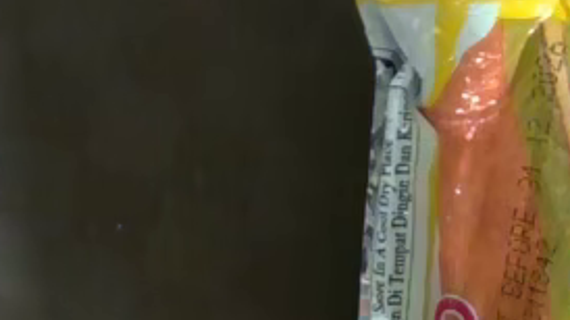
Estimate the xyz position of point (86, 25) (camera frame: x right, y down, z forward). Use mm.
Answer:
(-27, -19, 104)

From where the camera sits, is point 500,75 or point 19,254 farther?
point 19,254

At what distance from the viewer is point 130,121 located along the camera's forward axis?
0.105 meters

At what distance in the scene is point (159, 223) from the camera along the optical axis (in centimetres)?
10.5

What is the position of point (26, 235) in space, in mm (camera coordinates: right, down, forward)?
(-38, 12, 109)

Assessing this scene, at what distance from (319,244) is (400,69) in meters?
0.034

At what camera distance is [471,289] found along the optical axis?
0.255 ft

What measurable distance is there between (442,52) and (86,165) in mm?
56

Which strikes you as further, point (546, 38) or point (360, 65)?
point (360, 65)

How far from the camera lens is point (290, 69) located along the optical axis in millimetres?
100

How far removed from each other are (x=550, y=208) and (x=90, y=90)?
67 millimetres

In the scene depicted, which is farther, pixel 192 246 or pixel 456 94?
pixel 192 246

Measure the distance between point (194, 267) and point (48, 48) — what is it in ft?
0.123

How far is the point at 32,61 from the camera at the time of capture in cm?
10.6

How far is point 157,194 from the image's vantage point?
105 millimetres

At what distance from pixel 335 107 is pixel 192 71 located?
0.069 ft

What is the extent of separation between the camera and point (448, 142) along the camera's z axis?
7.9 centimetres

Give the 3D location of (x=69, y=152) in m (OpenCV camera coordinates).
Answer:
(-0.031, -0.001, 0.106)

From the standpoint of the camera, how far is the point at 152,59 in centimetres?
10.3

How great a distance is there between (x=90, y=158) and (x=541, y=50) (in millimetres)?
66

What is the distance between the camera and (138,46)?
0.103 metres
